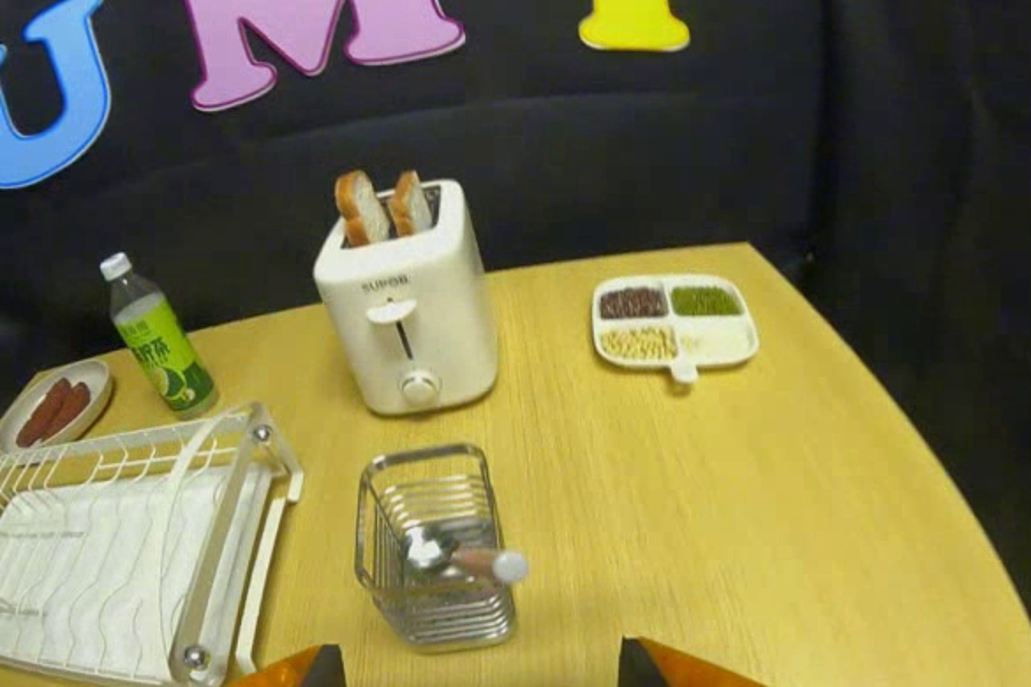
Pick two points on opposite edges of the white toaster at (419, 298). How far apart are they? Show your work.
Real span ~ 12.1 cm
Edges: (334, 322), (485, 281)
Apparent span = sqrt((485 - 334)**2 + (322 - 281)**2) = 156 px
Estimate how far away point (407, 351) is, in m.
0.437
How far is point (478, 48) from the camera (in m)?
0.547
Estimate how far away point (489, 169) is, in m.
0.667
